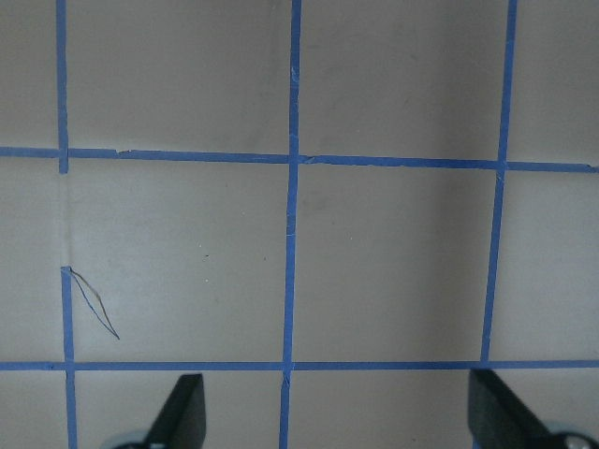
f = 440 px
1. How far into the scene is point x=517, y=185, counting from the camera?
50.0 cm
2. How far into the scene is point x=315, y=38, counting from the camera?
46.5 cm
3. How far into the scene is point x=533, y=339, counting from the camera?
52.5 cm
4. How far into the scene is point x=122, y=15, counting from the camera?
45.0 cm
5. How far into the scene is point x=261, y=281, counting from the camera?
49.4 cm
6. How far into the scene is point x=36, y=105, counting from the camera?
45.5 cm
